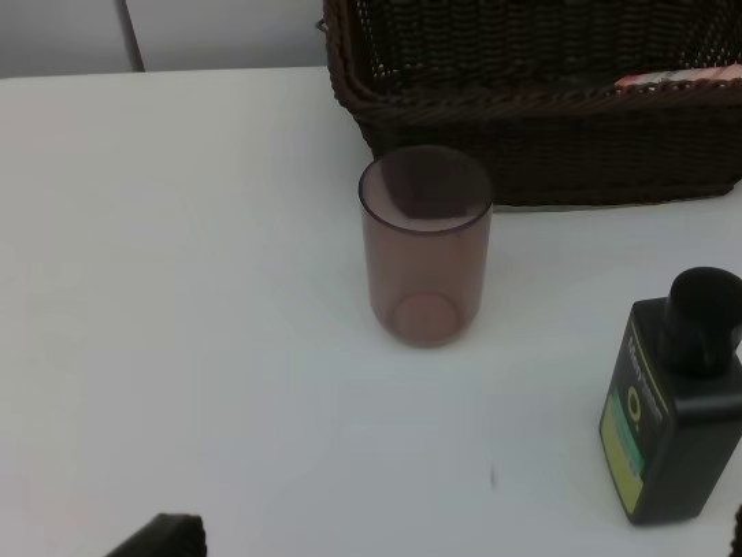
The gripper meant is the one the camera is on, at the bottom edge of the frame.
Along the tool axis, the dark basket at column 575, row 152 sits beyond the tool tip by 40.2 centimeters.
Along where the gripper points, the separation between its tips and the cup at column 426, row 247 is 28.6 centimeters.
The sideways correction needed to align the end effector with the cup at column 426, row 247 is 1.1 centimeters to the left.
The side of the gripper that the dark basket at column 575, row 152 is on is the right.
